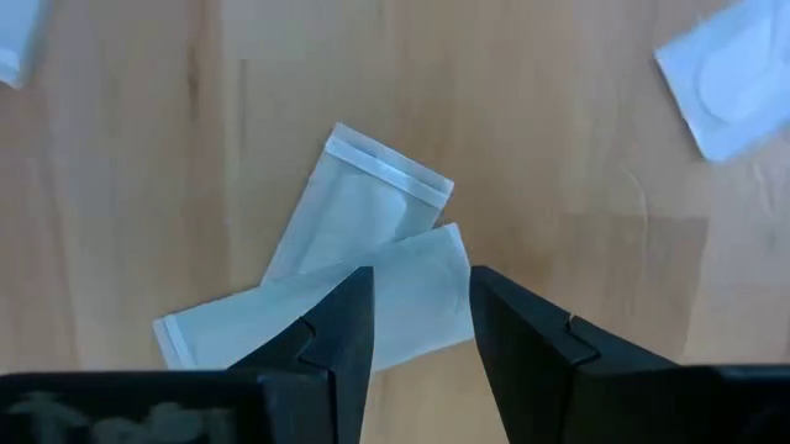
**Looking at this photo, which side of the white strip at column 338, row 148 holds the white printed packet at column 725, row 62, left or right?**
Right.

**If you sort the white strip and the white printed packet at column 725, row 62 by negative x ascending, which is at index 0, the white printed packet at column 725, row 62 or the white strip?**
The white printed packet.

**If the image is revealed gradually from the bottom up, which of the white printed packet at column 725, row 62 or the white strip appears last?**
The white printed packet.

